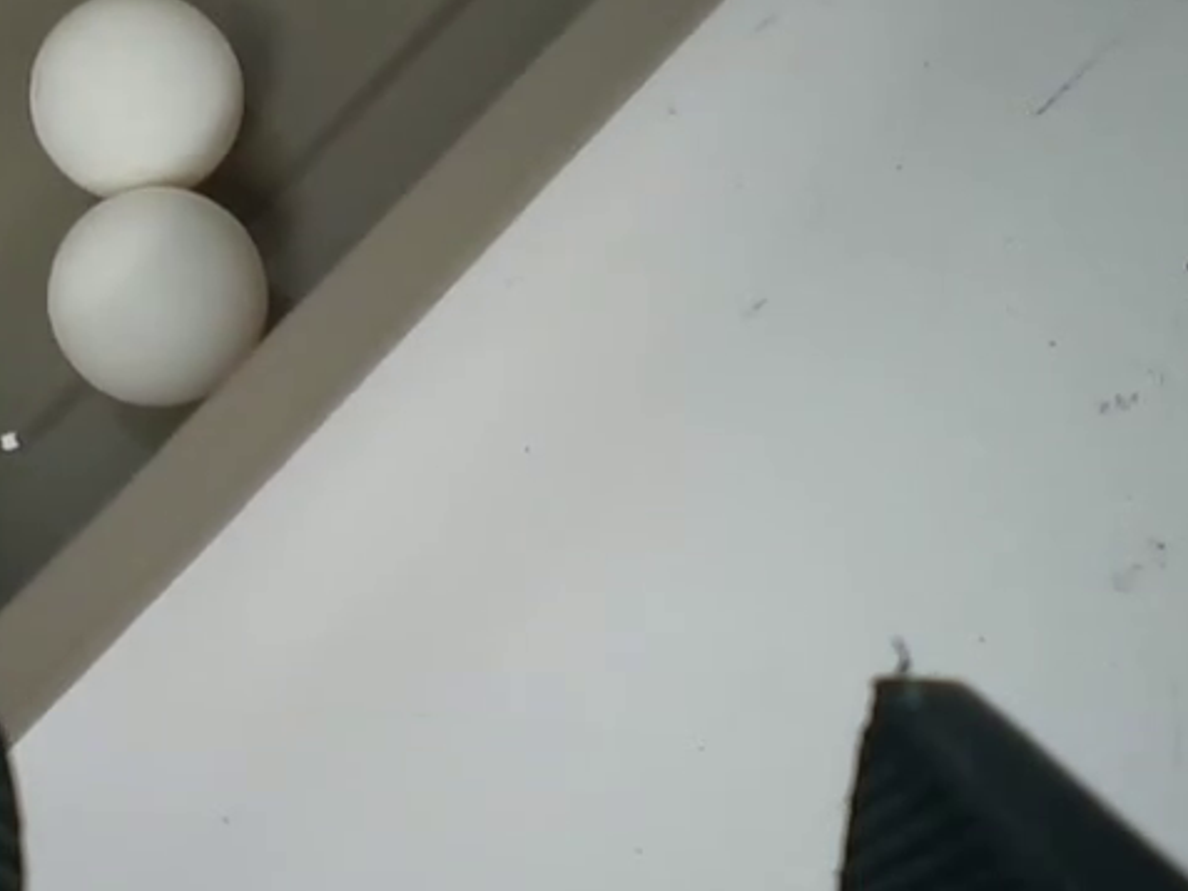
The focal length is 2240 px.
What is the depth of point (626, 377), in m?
0.430
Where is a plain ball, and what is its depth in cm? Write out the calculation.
Pixel: (160, 275)
Edge pixels: (78, 372), (233, 217)
Size in pixels = √((233 − 78)² + (372 − 217)²) = 219 px
Actual size ≈ 4.0 cm
Distance = focal length × actual size ÷ size in pixels = 2240 × 4.0 ÷ 219 = 40.9 cm
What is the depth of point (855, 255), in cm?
43.5
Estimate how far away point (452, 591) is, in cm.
41.7
